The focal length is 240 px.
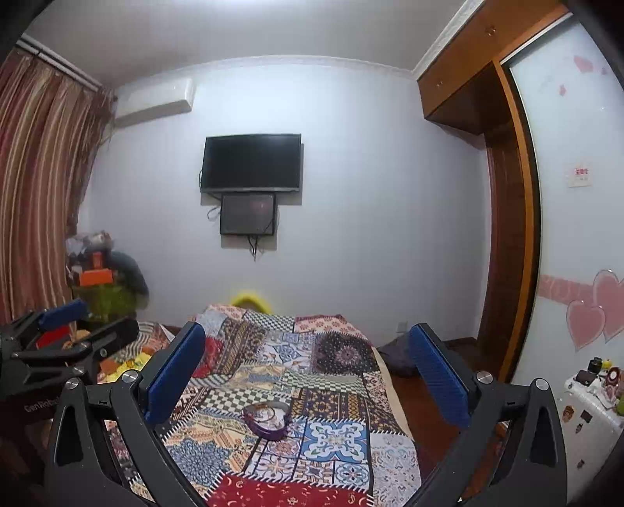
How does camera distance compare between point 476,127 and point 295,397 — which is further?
point 476,127

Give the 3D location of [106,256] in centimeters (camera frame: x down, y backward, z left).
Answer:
(-1.4, -134.4, 147.5)

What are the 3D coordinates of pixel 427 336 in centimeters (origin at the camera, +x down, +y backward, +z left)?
(3.8, -10.2, -6.0)

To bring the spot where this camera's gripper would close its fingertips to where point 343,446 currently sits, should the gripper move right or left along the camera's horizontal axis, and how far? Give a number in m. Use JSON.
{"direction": "right", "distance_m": 0.074}

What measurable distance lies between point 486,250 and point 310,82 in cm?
213.0

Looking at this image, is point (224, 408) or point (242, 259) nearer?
point (224, 408)

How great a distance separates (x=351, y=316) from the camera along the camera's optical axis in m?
1.81

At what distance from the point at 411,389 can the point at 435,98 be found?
218.0cm

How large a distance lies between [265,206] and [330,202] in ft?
1.54

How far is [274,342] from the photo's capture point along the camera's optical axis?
0.92 meters

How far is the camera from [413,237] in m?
1.75

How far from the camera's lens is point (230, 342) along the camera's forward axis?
2.839 ft

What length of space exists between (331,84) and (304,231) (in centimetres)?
125.9

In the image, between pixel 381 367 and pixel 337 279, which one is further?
pixel 337 279

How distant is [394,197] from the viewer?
5.607 feet

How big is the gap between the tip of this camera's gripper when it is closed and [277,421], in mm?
417

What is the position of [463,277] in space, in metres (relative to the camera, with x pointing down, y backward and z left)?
(0.178, -1.800, -1.412)

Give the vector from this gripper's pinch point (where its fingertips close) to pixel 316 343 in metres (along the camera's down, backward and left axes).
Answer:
(0.319, -0.833, -0.048)

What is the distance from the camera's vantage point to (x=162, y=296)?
1.73 meters

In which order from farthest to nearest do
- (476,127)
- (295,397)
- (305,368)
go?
(476,127)
(305,368)
(295,397)

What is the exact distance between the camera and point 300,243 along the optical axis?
5.661 ft

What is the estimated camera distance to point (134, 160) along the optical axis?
1.60 m

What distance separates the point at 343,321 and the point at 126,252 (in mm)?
1839

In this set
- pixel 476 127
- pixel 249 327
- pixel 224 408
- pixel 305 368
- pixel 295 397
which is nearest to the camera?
pixel 224 408

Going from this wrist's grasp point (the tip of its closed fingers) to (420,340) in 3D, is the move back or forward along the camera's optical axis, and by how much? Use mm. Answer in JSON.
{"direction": "back", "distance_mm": 23}

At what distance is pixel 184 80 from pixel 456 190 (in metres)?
2.50

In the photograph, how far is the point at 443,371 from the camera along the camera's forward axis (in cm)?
8.2
